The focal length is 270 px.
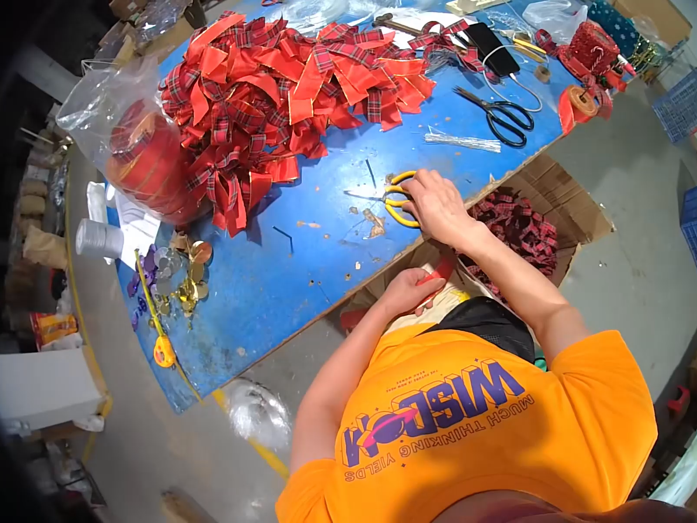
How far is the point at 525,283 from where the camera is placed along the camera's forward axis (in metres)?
0.33

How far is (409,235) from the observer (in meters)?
0.45

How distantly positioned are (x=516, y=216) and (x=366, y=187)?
0.82 m

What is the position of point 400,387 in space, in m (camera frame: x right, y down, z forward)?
(0.050, 0.129, 0.250)

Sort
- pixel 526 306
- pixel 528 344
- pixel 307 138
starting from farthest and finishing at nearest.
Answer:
1. pixel 307 138
2. pixel 528 344
3. pixel 526 306

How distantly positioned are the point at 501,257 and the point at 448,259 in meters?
0.18

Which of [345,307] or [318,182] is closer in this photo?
[318,182]

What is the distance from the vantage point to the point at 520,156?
0.42m

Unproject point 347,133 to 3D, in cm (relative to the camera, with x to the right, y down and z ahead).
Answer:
(-0.6, -25.1, 48.6)

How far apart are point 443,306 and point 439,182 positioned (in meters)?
0.24

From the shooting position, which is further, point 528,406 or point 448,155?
point 448,155

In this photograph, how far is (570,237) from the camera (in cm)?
79.9

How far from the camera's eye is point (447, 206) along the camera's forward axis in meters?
0.37

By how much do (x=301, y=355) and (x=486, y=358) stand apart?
1037 mm

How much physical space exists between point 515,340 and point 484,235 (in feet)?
0.67

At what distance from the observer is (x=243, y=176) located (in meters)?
0.45

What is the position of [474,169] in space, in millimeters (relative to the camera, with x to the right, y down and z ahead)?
(232, -174, 441)

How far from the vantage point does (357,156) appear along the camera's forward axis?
18.87 inches

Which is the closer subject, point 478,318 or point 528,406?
point 528,406

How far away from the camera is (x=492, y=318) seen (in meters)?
0.43

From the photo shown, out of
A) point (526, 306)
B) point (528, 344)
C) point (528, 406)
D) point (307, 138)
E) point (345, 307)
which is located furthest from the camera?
point (345, 307)

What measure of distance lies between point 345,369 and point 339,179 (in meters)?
0.33

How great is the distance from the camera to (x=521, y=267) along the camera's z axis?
13.32 inches
